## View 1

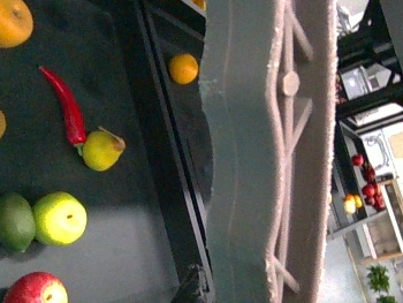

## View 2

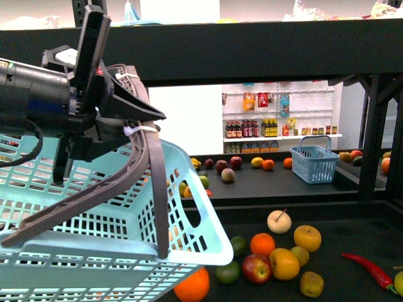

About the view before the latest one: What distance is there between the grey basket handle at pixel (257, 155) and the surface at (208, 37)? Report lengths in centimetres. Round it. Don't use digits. Two centimetres.
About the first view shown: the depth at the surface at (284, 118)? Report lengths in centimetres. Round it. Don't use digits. Seven centimetres.
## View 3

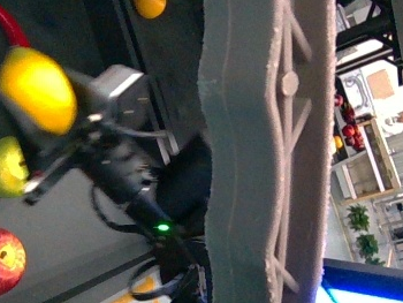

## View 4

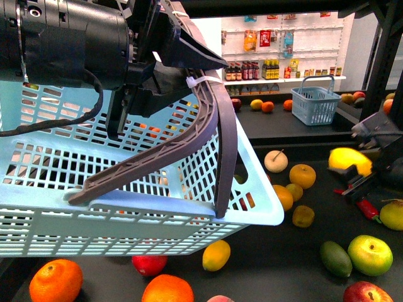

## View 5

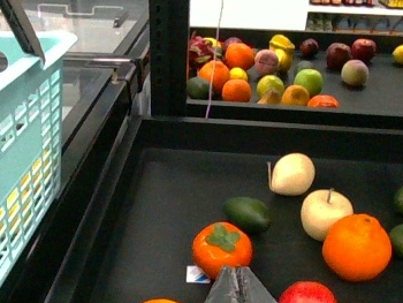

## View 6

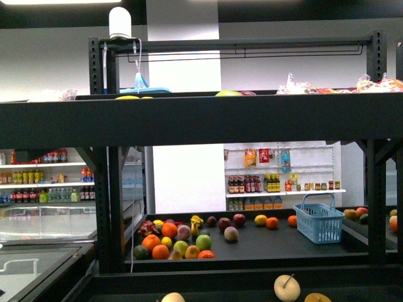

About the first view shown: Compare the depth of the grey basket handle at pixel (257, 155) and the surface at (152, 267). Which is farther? The surface at (152, 267).
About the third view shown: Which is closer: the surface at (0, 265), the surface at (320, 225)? The surface at (320, 225).
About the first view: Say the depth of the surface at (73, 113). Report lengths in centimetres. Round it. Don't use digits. Eighty-one centimetres.
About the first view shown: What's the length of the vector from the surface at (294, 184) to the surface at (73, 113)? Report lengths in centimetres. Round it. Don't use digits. Seventy-nine centimetres.
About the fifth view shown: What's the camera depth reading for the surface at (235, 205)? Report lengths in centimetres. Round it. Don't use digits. Seventy-six centimetres.
